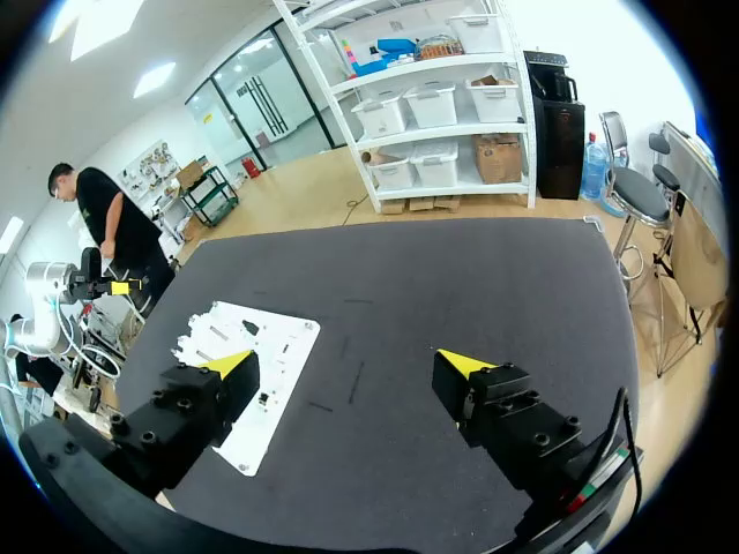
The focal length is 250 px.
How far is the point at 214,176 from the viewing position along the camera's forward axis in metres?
2.867

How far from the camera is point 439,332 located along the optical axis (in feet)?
0.929

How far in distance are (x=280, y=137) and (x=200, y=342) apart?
3.461 m

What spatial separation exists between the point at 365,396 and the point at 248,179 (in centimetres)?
428.6

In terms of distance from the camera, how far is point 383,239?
43.6 centimetres

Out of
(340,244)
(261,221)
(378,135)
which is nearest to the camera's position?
(340,244)

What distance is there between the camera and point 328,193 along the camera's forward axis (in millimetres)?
2153

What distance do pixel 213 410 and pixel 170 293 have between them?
0.842 m

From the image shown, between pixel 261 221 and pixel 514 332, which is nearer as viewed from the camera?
pixel 514 332

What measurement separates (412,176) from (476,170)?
0.441 metres

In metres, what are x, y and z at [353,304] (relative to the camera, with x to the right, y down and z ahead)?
(-0.004, 0.051, 0.364)

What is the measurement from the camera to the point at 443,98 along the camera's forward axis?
965mm

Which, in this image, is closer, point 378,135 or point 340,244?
point 340,244

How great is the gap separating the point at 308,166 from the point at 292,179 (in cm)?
29.6

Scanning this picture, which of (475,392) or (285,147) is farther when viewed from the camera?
(285,147)

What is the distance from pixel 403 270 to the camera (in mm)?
371

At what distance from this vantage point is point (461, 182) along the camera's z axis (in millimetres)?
1340

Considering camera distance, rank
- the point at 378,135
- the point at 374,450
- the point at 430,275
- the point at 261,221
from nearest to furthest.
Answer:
the point at 374,450, the point at 430,275, the point at 378,135, the point at 261,221

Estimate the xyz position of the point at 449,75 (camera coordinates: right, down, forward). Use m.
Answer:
(0.578, -1.207, 1.072)

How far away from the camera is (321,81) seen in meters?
1.060

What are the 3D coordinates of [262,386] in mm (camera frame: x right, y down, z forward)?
(-137, 170, 310)

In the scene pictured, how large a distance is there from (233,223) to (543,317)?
3.000 m

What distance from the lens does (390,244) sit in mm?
422
